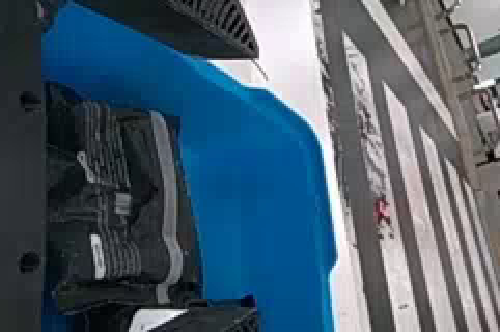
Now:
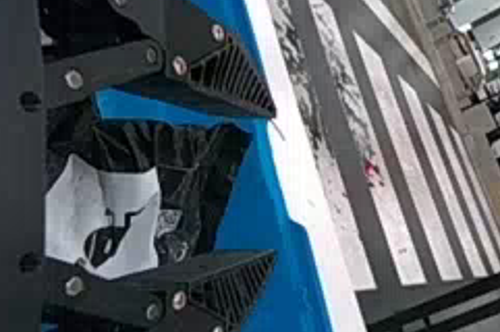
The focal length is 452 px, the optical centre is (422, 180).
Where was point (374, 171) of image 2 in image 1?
[386, 222]
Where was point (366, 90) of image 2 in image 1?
[387, 139]
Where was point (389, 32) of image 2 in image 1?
[414, 81]
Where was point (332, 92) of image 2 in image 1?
[356, 141]
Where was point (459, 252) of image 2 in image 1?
[458, 311]
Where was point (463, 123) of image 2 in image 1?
[477, 178]
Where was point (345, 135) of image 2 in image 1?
[363, 185]
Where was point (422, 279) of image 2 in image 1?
out of view
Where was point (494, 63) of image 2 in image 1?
out of view
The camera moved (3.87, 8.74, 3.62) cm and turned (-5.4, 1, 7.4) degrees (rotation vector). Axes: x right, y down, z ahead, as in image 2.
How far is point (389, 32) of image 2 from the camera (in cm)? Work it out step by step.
In image 1: (414, 81)
Lens distortion: small
Without the rotation = (414, 81) rotated by (5.4, -1, -7.4) degrees = (390, 38)
Parallax in y = 38 − 32 = 6 px, too small to triangulate
Depth by eye ≈ 536.0 cm
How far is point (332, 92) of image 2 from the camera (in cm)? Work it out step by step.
In image 1: (356, 141)
Lens distortion: small
Without the rotation = (356, 141) rotated by (5.4, -1, -7.4) degrees = (340, 107)
Parallax in y = 107 − 92 = 15 px
Pixels from centre = 107 − 180 = -73 px
Depth = (focal length × move down − pixels from centre × move ahead) ÷ parallax = (452 × 8.74 − (-73) × 3.62) ÷ 15 = (3950.48 − (-264.26)) ÷ 15 = 4214.74 ÷ 15 = 281.0 cm
